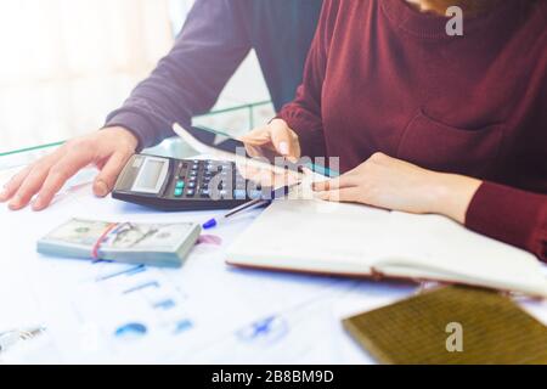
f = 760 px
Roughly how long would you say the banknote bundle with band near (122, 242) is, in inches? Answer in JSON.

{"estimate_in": 5.9}

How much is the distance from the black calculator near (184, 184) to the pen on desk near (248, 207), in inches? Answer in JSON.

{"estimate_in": 3.3}

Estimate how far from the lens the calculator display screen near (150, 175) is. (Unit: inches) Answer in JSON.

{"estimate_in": 33.4}

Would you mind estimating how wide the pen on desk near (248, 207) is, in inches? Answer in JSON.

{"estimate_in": 0.3}

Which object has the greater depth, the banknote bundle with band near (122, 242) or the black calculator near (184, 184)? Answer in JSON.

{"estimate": "black calculator"}

